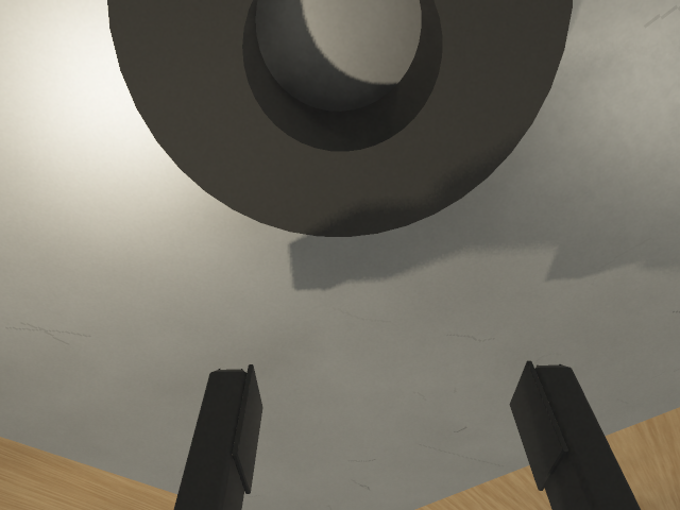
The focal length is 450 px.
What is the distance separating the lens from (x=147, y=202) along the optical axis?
0.359 feet

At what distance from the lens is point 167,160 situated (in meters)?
0.103

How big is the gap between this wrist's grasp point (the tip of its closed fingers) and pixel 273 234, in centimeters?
4.8

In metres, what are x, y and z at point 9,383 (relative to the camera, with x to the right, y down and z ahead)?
(-0.114, 0.044, 0.154)

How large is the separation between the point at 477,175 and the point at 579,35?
0.116ft

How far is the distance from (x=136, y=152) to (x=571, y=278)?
4.82 inches

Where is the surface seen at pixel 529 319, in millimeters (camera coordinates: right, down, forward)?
(61, 21, 142)

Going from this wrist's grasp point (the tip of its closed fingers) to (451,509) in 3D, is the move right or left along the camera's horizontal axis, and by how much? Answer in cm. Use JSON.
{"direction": "right", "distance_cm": 4.9}

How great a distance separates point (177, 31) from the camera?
0.068m

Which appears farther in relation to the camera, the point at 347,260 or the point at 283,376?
the point at 283,376

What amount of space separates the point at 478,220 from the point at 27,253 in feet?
0.393

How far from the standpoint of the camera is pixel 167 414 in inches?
6.69

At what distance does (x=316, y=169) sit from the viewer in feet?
0.276

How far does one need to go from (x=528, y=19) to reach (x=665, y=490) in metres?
0.272

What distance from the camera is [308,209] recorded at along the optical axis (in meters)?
0.090

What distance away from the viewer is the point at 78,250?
118 millimetres

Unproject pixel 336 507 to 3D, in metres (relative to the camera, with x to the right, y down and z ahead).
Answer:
(-0.002, 0.131, 0.231)

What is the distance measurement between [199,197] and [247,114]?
0.126ft

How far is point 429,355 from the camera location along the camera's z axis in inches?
6.00

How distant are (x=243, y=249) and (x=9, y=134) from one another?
0.057 m

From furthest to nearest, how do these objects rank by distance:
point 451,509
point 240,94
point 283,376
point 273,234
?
point 451,509
point 283,376
point 273,234
point 240,94

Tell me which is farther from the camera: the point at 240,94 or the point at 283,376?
the point at 283,376

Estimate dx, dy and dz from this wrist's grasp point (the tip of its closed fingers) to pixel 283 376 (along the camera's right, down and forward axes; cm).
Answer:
(-3.1, 1.3, 5.3)

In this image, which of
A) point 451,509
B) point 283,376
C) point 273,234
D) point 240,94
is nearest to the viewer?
point 240,94

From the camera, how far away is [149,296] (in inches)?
5.12

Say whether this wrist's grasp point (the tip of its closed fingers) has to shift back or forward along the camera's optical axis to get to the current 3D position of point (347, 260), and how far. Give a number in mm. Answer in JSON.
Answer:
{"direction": "forward", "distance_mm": 20}
